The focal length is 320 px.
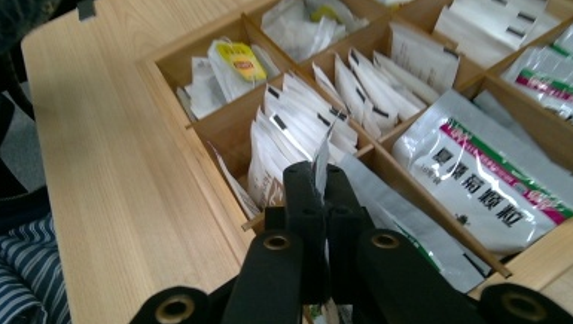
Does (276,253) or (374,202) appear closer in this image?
(276,253)

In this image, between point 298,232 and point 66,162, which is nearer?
point 298,232

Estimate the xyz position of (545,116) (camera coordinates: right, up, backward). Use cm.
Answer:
(11.7, 2.1, -14.7)

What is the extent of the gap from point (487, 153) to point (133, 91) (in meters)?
0.300

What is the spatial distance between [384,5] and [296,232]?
17.6 cm

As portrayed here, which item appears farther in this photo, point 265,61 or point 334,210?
point 265,61

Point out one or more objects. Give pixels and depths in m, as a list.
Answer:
- white packets [482, 180]: 0.134 m

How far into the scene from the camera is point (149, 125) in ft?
0.931

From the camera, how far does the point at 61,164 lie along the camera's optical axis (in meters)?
0.279

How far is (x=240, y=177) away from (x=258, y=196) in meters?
0.044

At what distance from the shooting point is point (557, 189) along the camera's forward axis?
0.121 meters

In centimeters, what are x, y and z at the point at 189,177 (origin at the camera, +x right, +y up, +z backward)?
(-7.4, -1.2, -24.7)

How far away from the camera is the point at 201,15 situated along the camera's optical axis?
36.1cm

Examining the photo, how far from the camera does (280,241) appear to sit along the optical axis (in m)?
0.072

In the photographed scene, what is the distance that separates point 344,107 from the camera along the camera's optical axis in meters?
0.165

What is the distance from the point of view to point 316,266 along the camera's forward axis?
0.077 meters

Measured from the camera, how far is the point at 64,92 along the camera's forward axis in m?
0.331

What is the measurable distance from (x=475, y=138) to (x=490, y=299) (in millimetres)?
105
